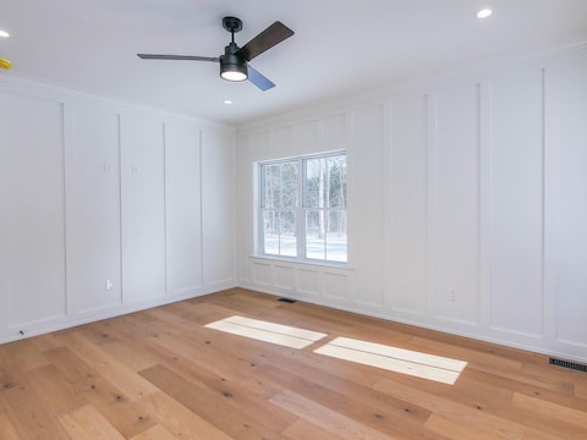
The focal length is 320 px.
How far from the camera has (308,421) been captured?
2070mm

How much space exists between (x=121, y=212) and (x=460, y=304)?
4.30 m

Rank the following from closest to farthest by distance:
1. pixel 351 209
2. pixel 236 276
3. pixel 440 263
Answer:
1. pixel 440 263
2. pixel 351 209
3. pixel 236 276

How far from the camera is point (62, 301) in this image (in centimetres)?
401

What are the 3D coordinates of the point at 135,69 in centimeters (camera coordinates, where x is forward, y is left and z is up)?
(344, 159, 153)

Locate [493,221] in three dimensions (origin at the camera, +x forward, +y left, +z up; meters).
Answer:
(3.05, -1.99, -0.02)

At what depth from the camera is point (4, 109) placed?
3.64 m

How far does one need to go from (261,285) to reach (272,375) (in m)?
2.80

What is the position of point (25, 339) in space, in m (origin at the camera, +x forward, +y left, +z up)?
(3.70, 2.83, -1.27)

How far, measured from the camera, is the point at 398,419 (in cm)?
201

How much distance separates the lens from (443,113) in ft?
11.0

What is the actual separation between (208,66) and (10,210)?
259cm

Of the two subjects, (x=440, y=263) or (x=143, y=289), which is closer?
(x=440, y=263)

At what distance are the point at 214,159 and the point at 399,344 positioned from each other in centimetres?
397

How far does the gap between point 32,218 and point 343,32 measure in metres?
3.78

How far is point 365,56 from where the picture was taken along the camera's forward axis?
3.03 m

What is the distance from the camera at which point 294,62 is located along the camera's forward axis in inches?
125

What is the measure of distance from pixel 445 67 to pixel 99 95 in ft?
13.3

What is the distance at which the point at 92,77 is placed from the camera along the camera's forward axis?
3661mm

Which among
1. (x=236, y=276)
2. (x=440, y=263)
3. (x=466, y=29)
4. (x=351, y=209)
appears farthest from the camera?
(x=236, y=276)

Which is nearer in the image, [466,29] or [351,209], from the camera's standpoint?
[466,29]

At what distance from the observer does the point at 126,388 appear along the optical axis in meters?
2.59

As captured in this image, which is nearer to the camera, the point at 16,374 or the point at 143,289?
the point at 16,374
